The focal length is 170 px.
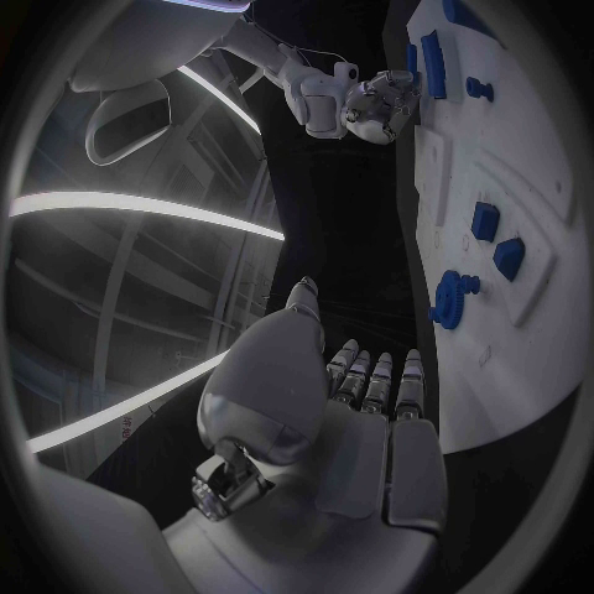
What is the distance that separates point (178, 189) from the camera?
1.707m

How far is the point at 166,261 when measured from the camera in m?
1.631

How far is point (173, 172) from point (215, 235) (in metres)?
0.936

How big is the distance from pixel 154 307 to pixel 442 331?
2.399 metres

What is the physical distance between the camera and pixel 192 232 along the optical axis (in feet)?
6.146

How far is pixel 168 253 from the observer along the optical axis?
1.647m

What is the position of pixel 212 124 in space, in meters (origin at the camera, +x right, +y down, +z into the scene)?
(-1.350, -2.150, 1.849)

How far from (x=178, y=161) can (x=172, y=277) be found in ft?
4.105

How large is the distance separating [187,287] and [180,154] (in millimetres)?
1465

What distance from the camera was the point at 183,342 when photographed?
190.1cm

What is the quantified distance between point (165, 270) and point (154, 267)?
0.144m

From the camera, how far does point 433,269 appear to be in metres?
0.213

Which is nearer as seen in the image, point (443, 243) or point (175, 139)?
point (443, 243)

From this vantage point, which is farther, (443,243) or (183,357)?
(183,357)

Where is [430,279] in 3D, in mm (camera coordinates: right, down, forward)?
(222, -24, 230)

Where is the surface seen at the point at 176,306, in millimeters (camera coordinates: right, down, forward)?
(-1574, 96, 1794)

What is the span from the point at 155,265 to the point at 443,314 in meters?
2.306

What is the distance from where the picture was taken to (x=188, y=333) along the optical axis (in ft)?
6.403

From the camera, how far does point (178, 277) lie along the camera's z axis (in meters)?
1.771

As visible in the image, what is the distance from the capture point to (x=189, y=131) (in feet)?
5.181
